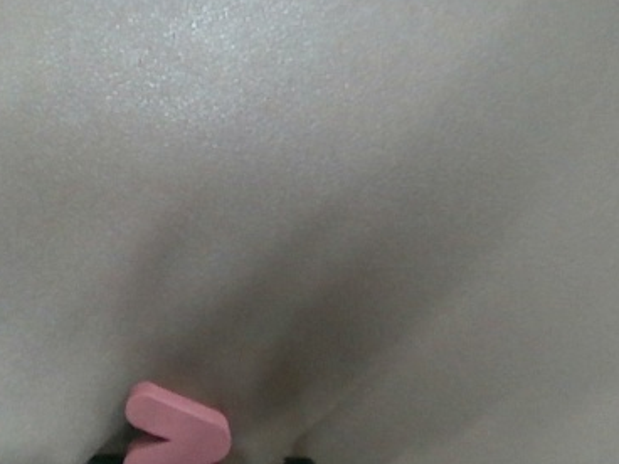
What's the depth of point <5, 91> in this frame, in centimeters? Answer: approximately 13.7 centimeters
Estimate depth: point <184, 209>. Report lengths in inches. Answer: approximately 5.7 inches
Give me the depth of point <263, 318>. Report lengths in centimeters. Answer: approximately 15.1 centimeters
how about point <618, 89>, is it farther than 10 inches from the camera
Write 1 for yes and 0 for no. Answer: 0
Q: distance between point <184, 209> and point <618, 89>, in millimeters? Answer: approximately 104 millimeters
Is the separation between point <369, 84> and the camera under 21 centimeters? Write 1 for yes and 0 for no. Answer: 1
